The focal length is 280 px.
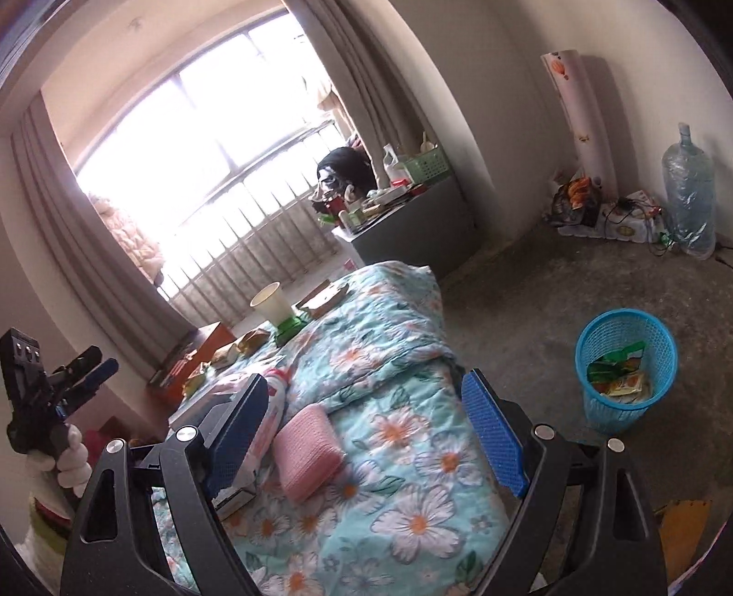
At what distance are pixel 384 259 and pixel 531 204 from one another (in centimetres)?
81.7

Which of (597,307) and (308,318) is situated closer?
(308,318)

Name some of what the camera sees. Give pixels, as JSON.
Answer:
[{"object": "blue basket", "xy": [626, 366]}]

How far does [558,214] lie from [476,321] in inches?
23.62

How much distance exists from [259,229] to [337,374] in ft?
7.259

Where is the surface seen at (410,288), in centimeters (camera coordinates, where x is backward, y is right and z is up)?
(-62.2, 9.8, 2.2)

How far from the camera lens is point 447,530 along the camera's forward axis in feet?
0.507

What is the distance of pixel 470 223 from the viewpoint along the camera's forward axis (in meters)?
1.283

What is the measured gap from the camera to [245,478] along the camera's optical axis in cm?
26.0

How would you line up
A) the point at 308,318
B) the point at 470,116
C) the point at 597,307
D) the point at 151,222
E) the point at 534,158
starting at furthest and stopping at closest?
the point at 151,222
the point at 534,158
the point at 470,116
the point at 597,307
the point at 308,318

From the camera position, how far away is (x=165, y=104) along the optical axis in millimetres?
1614

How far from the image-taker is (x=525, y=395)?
0.663m

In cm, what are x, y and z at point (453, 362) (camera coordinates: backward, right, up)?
(-34.5, 11.1, -8.2)

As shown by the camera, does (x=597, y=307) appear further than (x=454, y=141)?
No

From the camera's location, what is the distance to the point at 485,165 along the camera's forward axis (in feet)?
3.502

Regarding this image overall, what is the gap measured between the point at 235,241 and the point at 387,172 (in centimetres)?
156.5

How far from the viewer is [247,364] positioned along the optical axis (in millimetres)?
521

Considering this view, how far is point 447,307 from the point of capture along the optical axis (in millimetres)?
1148
